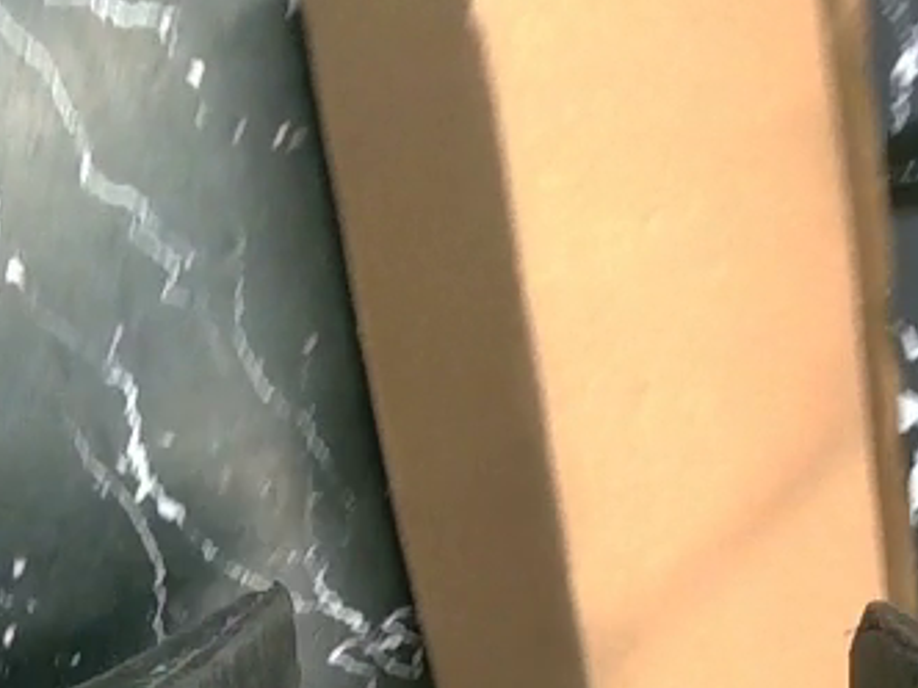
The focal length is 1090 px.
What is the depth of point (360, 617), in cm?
21.8
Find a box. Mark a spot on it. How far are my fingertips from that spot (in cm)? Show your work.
Where the fingertips would meet: pixel (566, 626), depth ≈ 14.9 cm
Box: pixel (604, 136), depth ≈ 18.2 cm
Ahead = object depth - fingertip depth = 18.2 - 14.9 = 3.3 cm
Right of the fingertips ≈ 0.6 cm
Down from the fingertips ≈ -7.8 cm
Distance = sqrt(ahead^2 + right^2 + down^2) = sqrt(3.3^2 + 0.6^2 + (-7.8)^2) = 8.5 cm
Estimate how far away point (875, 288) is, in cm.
23.5
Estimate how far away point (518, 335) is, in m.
0.176
